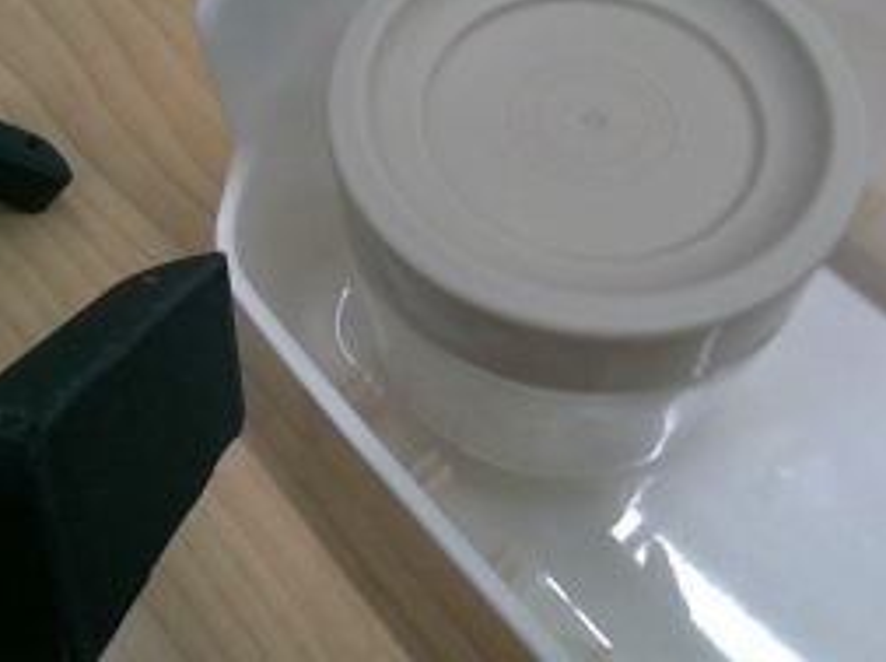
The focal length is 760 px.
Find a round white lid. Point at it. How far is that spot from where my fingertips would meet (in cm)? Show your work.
Where the fingertips would meet: pixel (573, 285), depth ≈ 11.2 cm
Round white lid: pixel (600, 120), depth ≈ 11.6 cm
Ahead = object depth - fingertip depth = 11.6 - 11.2 = 0.4 cm
Right of the fingertips ≈ 0.4 cm
Down from the fingertips ≈ -2.5 cm
Straight-line distance = √(ahead² + right² + down²) = √(0.4² + 0.4² + (-2.5)²) = 2.6 cm
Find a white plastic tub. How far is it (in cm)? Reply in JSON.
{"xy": [800, 544], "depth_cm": 16.6}
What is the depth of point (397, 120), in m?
0.111
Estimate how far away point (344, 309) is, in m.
0.189
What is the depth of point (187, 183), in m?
0.211
